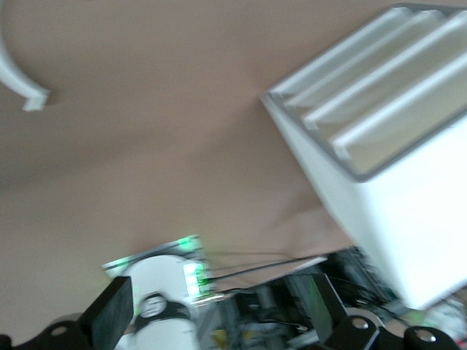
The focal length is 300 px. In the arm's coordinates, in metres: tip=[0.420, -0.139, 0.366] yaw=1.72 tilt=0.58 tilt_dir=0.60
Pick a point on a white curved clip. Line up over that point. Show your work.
White curved clip: at (5, 70)
Where the gripper would land: (165, 77)
Error right in the image: about -0.196 m
Error up in the image: about 0.039 m
Image right, in the arm's axes = (cos(yaw), sin(yaw)) = (cos(1.72), sin(1.72)) = (-0.149, 0.989)
Image up, in the arm's axes = (-sin(yaw), cos(yaw)) = (-0.989, -0.149)
Move = error right * image right + error up * image up = -0.196 * (-0.149, 0.989) + 0.039 * (-0.989, -0.149) = (-0.009, -0.200) m
Target = tip + move = (0.420, -0.139) + (-0.009, -0.200) = (0.411, -0.339) m
Length of the move = sqrt((-0.009)^2 + (-0.200)^2) = 0.200 m
Lined up before the move (within 0.02 m)? 0.200 >= 0.02, so no
